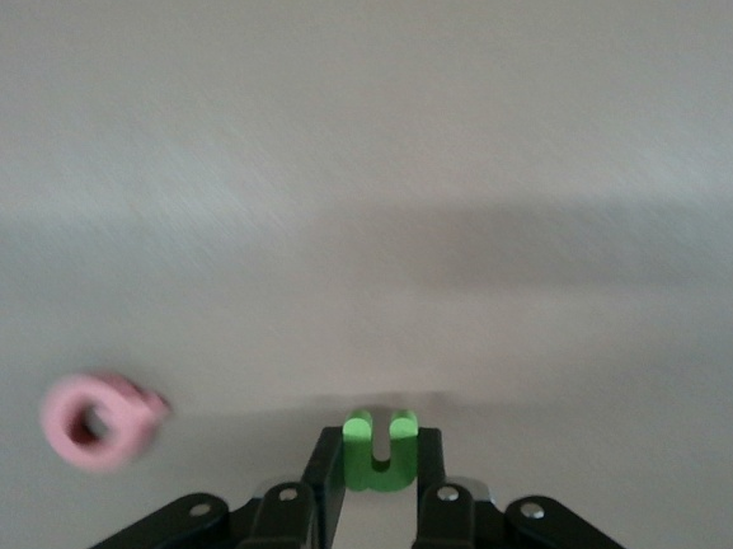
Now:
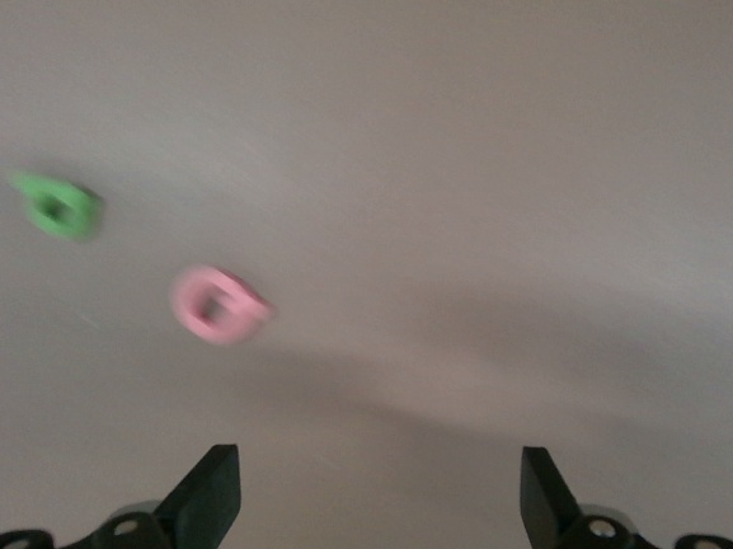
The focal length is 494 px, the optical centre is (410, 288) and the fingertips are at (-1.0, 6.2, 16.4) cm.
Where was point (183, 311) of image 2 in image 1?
[53, 442]
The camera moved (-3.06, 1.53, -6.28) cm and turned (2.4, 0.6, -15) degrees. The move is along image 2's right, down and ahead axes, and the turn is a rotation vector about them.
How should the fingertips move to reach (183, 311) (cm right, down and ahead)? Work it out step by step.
Match in image 1: (53, 442)
Lens distortion: small
With the camera's turn undone = (53, 442) rotated by (-2.4, -0.6, 15) degrees = (10, 365)
Disparity in x = 10 - 183 = -173 px
Pixels from centre = 10 - 410 = -400 px
Depth = (focal length * move right - pixels from centre * move ahead) / disparity = (494 * (-3.06) - (-400) * (-6.28)) / (-173) = (-1511.64 - 2512) / (-173) = -4023.64 / (-173) = 23.3 cm
Right of the camera = (x - centre x) * depth / focal length = (183 - 410) * 23.3 / 494 = -10.7 cm
Down from the camera = (y - centre y) * depth / focal length = (311 - 288) * 23.3 / 494 = 1.1 cm
Offset = (right, down, depth) - fingertips = (-10.7, 1.1, 23.3) - (-1.0, 6.2, 16.4) = (-9.7, -5.1, 6.9) cm
Is that point where the fingertips would close? no
